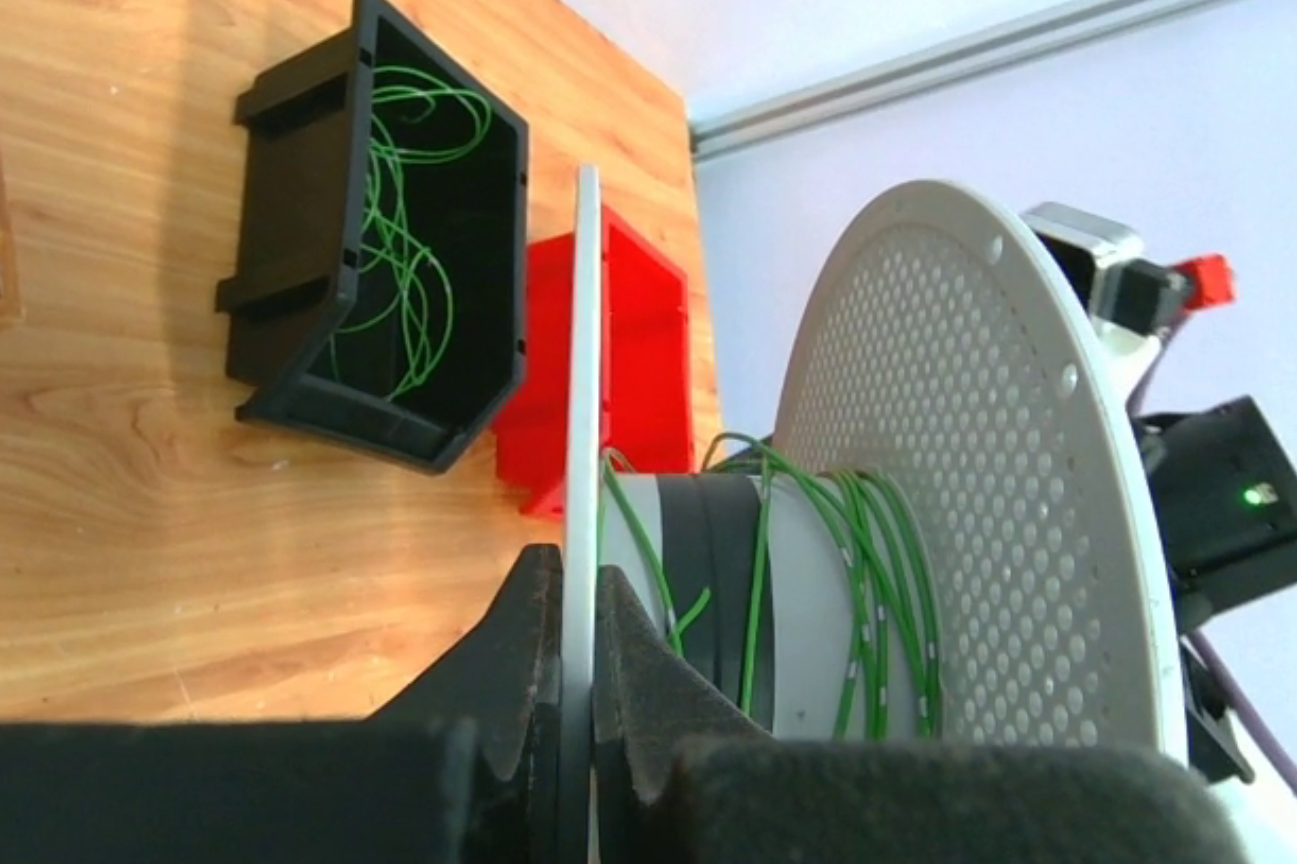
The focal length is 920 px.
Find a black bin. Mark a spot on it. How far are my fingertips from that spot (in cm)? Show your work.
Where the fingertips would meet: at (576, 575), depth ≈ 14.9 cm
Black bin: at (374, 336), depth ≈ 46.1 cm
Forward = object depth − fingertip depth = 46.1 − 14.9 = 31.2 cm
Right of the fingertips ≈ -10.3 cm
Down from the fingertips ≈ -8.1 cm
Distance = √(forward² + right² + down²) = √(31.2² + (-10.3)² + (-8.1)²) = 33.8 cm
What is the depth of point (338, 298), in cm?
34.2
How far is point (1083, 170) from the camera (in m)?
0.78
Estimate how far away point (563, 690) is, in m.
0.09
